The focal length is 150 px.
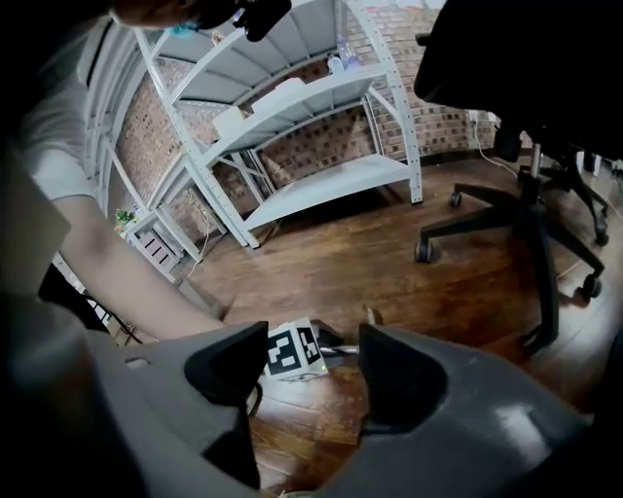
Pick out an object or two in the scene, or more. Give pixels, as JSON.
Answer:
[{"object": "office chair", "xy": [531, 216]}]

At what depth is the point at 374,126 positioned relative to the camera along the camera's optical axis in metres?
0.79

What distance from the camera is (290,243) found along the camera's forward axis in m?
0.76

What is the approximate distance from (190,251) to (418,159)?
1780 millimetres

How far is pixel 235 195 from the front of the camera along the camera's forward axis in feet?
4.39

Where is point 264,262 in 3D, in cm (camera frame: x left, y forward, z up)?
(25.0, 73.1, -7.1)

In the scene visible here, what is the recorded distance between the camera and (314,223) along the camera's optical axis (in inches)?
32.31

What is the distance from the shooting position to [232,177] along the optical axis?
1.22m

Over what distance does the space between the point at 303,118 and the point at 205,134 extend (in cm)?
95.3

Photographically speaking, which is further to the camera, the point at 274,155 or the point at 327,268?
the point at 274,155

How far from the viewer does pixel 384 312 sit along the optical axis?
0.33 metres

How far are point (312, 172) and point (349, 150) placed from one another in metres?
0.34

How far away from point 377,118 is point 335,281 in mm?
1118

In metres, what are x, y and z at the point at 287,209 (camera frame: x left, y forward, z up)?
(0.123, 0.698, 0.190)

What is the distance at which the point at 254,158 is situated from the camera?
102.6 centimetres

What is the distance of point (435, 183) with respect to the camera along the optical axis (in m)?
0.65

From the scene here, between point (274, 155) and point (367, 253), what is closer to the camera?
point (367, 253)

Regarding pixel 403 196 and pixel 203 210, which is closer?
pixel 403 196
